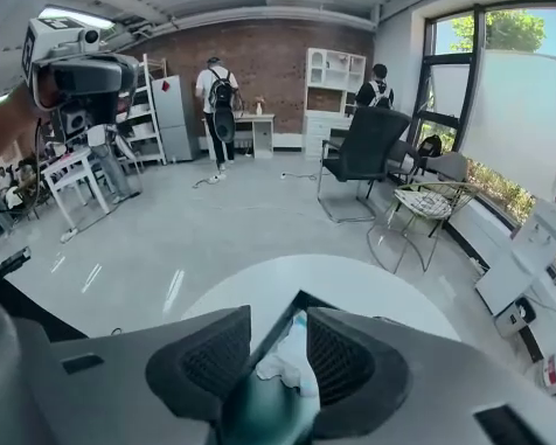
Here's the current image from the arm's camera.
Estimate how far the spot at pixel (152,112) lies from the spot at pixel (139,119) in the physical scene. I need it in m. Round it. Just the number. 0.7
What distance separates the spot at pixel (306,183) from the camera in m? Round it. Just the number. 2.5
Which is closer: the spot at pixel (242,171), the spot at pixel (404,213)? spot at pixel (404,213)
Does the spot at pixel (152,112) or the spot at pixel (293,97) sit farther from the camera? spot at pixel (293,97)
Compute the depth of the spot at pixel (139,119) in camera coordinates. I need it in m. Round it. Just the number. 3.0
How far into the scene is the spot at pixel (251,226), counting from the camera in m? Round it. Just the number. 1.7
